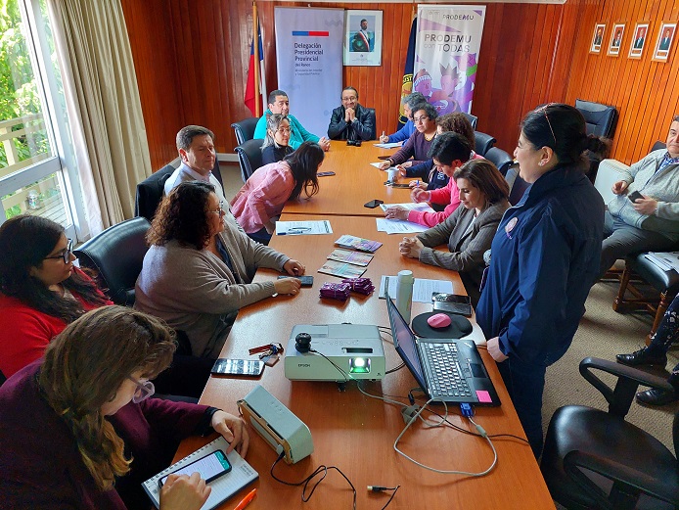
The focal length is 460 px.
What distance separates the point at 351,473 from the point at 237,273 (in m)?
1.26

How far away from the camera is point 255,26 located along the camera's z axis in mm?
5605

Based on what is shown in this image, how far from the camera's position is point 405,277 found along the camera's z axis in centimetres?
163

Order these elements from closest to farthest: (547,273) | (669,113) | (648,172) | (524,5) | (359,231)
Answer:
(547,273)
(359,231)
(648,172)
(669,113)
(524,5)

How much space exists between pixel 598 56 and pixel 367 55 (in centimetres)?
263

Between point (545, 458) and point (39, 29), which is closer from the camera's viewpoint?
point (545, 458)

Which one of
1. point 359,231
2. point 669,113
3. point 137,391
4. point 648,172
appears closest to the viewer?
point 137,391

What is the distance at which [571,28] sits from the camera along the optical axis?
18.3 ft

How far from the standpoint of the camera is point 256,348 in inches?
63.5

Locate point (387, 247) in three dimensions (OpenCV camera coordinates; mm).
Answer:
(257, -42, 2451)

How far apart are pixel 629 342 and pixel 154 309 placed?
9.19ft

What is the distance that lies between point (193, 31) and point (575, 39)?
471 centimetres

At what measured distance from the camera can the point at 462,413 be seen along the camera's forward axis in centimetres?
135

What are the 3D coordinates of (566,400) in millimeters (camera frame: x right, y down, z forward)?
(1188, 761, 2408)

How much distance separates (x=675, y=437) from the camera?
1.45 metres

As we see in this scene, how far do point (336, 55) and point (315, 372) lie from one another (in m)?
5.28

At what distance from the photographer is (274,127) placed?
370cm

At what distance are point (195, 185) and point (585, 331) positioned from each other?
258 centimetres

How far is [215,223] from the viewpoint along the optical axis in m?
1.91

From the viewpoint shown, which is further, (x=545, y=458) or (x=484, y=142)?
(x=484, y=142)

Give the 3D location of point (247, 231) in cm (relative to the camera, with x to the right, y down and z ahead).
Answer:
(-60, -15, 302)

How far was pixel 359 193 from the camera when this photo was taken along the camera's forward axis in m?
3.33

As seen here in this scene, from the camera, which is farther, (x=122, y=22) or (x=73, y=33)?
(x=122, y=22)
